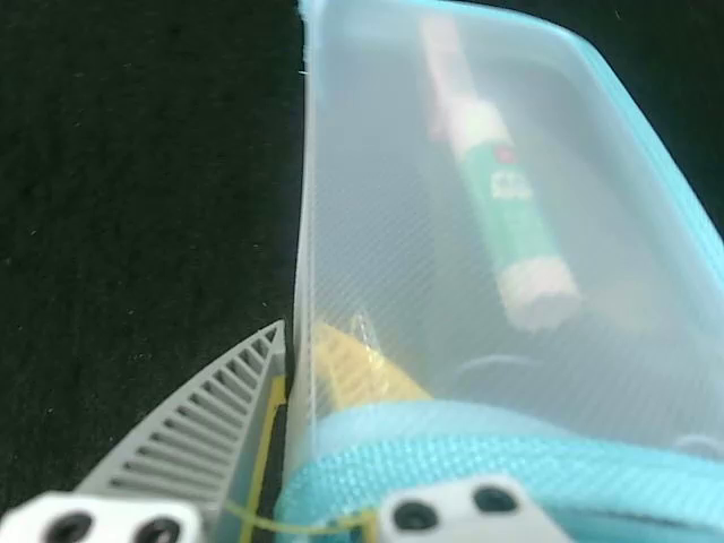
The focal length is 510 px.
How far off is the surface at (119, 398) from whoever took this picture? Say it as you would aloud.
nineteen centimetres
Guess how far the surface at (282, 55) is from the lens. Say it as you would aloud.
twenty-three centimetres
How much distance separates the camera from the surface at (153, 399)? Say it as you would aloud.
twenty centimetres
At what distance from the camera does the surface at (79, 424) appear? Say it as you would aloud.
nineteen centimetres
Is the surface at (293, 139) out past 45 centimetres from the camera? True or false?
false
In the actual world, the surface at (153, 399) is how far from the surface at (293, 139)? Say it as you would aloud.
twelve centimetres
Compute the depth of the surface at (156, 102) in camera coordinates. Say it as you would aloud.
twenty-two centimetres
